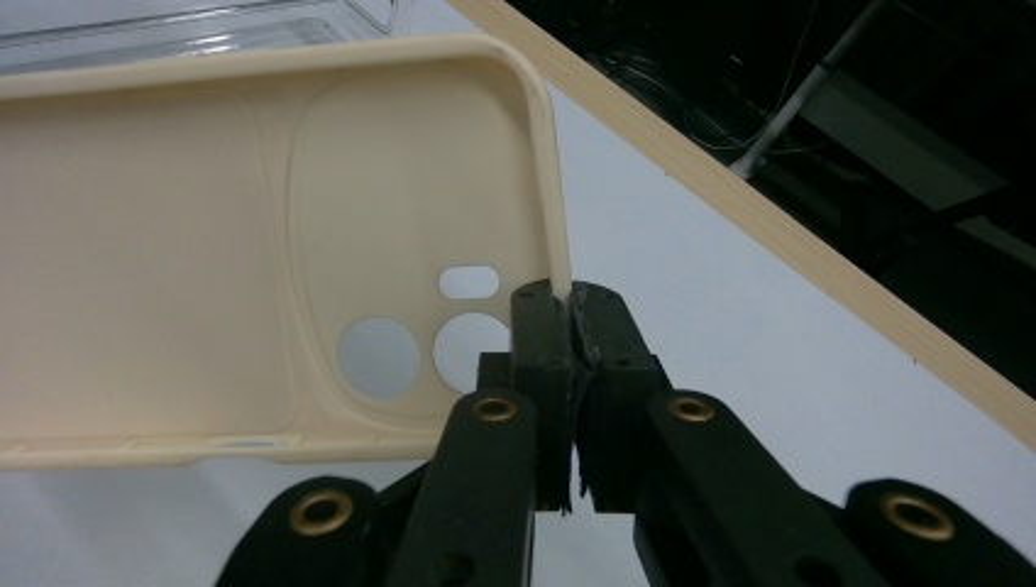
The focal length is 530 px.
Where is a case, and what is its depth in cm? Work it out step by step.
Location: (282, 214)
Endpoints: (276, 52), (288, 460)
Span in the image = √((288 − 276)² + (460 − 52)²) = 408 px
Actual span ≈ 7.2 cm
Depth = focal length × actual span / span in the image = 530 × 7.2 / 408 = 9.4 cm
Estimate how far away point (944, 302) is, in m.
0.789
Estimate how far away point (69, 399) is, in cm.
10.3
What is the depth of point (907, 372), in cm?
32.9
